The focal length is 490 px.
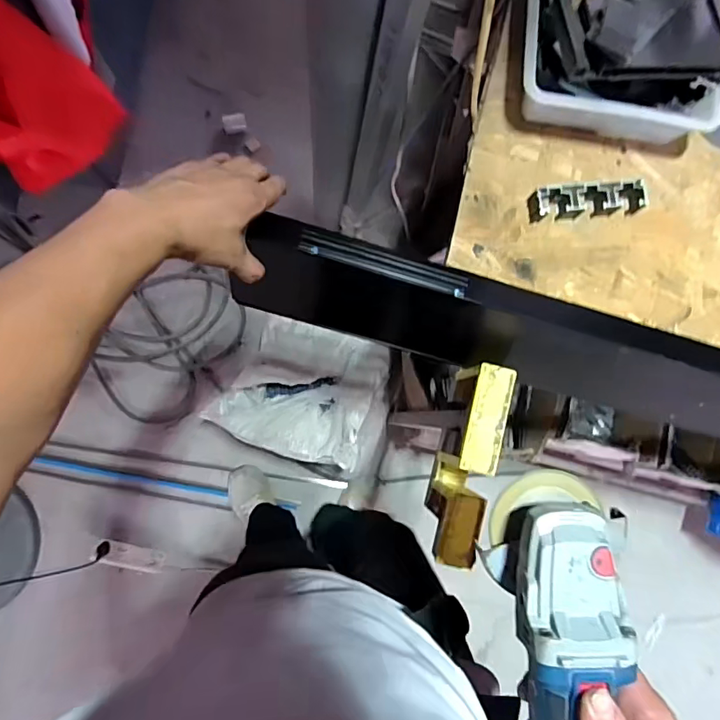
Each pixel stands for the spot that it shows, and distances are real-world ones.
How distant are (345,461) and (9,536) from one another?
0.91 meters

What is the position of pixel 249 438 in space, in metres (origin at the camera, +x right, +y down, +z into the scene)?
(-0.259, 0.189, 1.176)

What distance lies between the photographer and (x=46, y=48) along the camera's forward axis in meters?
0.88

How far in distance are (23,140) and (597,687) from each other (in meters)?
0.99

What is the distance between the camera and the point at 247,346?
1454mm

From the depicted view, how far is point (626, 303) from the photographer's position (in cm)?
57.8

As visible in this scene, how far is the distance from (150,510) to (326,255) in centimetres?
114.9

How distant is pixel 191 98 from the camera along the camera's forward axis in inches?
58.65

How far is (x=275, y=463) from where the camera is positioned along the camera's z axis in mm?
1403

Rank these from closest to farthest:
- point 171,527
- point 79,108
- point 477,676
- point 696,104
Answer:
point 477,676
point 696,104
point 79,108
point 171,527

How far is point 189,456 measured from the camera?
4.546 ft

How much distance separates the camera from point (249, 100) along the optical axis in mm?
1523

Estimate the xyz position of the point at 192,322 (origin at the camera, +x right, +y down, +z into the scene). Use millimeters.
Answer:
(-480, -105, 1453)

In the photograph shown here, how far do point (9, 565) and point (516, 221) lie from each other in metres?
1.48

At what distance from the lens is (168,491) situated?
1.39 meters

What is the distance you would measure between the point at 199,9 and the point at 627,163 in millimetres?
1424

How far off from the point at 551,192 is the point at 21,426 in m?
0.55

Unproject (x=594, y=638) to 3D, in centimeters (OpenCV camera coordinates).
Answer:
(14.9, 17.6, 29.6)

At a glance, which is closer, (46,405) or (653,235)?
(46,405)

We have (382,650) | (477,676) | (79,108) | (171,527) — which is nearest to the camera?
(382,650)

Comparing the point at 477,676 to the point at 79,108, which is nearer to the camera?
the point at 477,676

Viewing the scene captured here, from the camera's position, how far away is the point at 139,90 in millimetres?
1433

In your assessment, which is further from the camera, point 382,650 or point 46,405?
point 382,650
